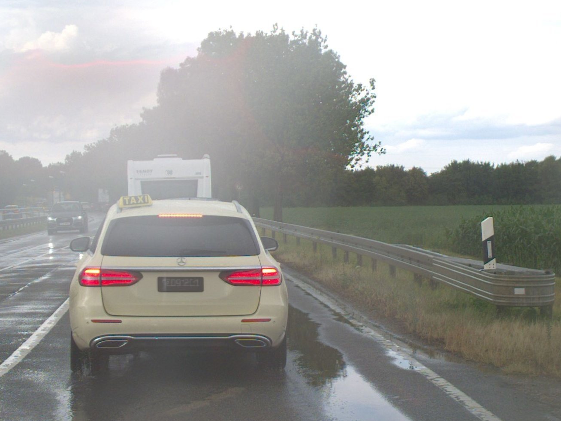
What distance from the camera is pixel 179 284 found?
11.6 m

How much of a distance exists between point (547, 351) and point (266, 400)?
10.3 feet

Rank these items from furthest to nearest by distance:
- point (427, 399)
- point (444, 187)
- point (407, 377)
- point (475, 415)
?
point (444, 187) > point (407, 377) > point (427, 399) > point (475, 415)

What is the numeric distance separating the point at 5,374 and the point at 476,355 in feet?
14.0

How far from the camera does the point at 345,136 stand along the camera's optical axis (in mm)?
79730

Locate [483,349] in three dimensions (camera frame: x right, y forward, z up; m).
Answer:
(1.87, 13.61, -1.28)

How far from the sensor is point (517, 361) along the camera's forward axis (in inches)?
510

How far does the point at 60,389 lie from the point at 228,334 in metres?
1.38

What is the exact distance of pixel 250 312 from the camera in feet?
37.9

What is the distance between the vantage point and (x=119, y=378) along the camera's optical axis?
11745 millimetres

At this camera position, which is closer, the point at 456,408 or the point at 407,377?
the point at 456,408

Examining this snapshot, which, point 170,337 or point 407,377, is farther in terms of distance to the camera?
point 407,377

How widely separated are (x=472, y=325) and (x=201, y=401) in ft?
16.4

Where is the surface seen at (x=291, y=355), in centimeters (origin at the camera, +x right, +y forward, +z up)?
(9, 1206, -119)

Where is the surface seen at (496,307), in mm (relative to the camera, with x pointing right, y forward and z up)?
(2531, 17284, -1125)

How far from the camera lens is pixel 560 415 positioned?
10193 mm

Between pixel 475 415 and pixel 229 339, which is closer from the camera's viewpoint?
pixel 475 415

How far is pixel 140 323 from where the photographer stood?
1147 centimetres

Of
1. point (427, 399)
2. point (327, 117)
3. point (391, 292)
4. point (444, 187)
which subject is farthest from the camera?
point (327, 117)

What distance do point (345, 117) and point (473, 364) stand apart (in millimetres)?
66320

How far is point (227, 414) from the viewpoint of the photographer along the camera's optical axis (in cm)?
1128

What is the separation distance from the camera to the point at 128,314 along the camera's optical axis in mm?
11480

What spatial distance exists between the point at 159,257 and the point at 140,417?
1246 millimetres
